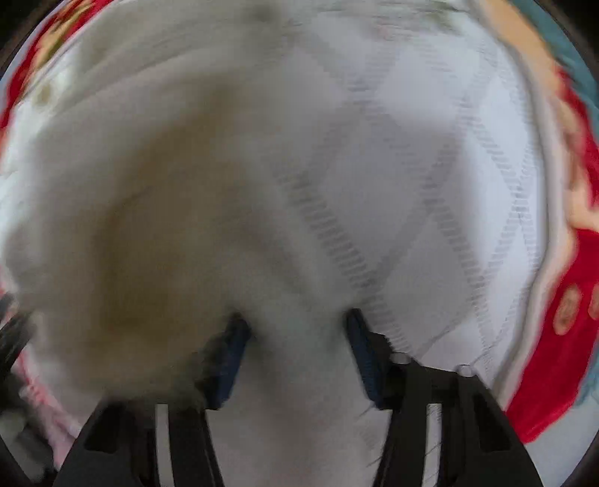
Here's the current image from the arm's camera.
Prompt: depth of the sweater seen at (150, 187)
Response: It's about 10.0 cm away.

Prompt: distance from camera to the point at (173, 321)?
Response: That's 10.9 cm.

Prompt: Tell me the distance from the camera to the point at (251, 109).
Response: Somewhere near 9.5 cm.

Prompt: how far away is the point at (459, 344) from the camera in this shot
Response: Around 11.2 cm.

Prompt: What depth would a depth sensor at the camera report for the point at (379, 330)?
Response: It's 11.1 cm away.

Prompt: Depth estimate for the point at (289, 287), please.
Response: Maybe 10.7 cm.

